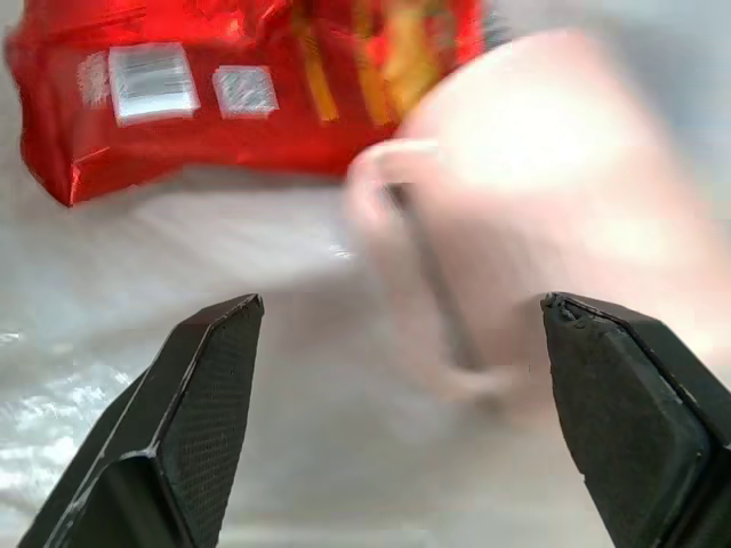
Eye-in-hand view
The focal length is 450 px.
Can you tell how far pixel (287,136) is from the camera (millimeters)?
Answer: The depth is 142 mm.
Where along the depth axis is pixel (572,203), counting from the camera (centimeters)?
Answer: It's roughly 11.1 cm from the lens.
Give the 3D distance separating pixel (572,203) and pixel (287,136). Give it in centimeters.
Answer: Somewhere around 8.5 cm.
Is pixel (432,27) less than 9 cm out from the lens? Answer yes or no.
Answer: no
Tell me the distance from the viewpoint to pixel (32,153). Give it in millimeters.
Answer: Depth: 131 mm.
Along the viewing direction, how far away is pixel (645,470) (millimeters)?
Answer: Looks like 65 mm.
